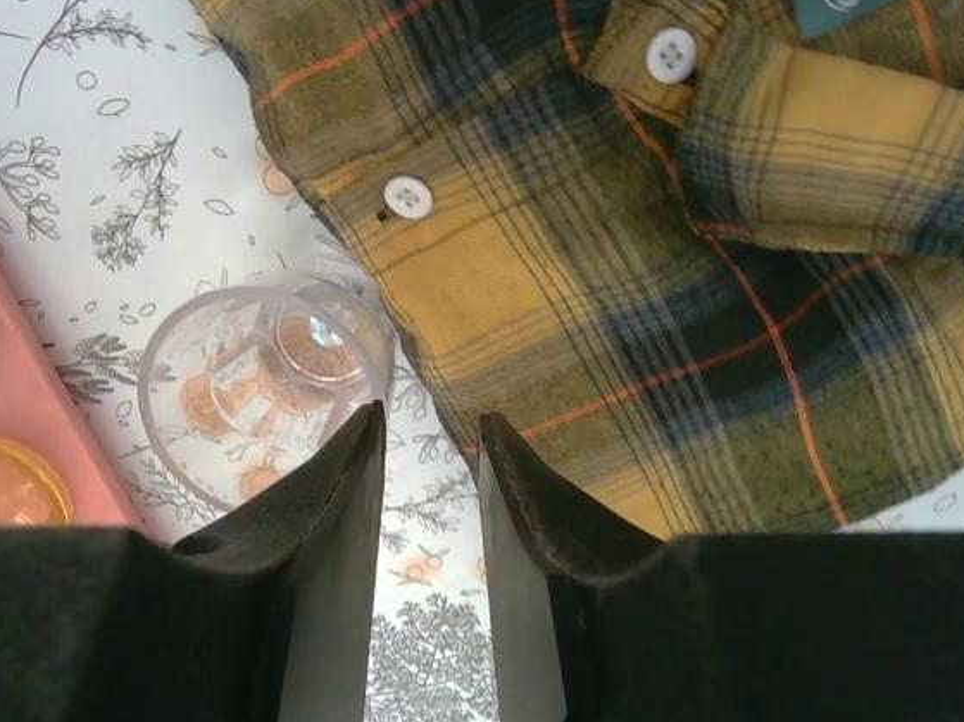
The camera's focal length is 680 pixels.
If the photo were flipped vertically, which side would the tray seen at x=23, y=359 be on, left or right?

Left

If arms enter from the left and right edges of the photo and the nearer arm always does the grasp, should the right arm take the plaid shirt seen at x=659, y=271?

Yes

